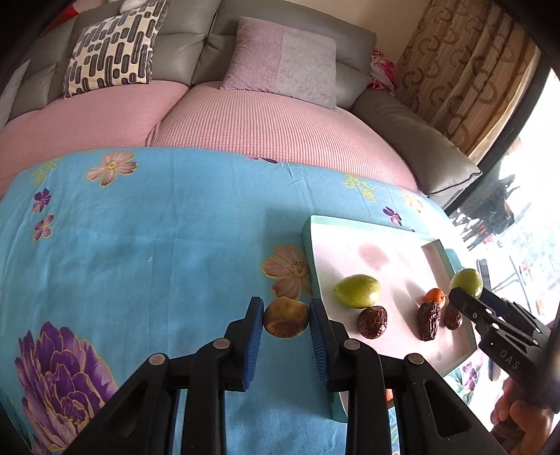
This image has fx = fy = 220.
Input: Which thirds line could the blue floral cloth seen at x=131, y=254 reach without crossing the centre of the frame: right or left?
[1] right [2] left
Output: 2
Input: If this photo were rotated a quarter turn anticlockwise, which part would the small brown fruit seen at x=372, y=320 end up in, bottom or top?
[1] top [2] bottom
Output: 1
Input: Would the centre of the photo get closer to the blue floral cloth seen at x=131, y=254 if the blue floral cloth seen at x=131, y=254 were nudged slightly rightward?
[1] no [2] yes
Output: 2
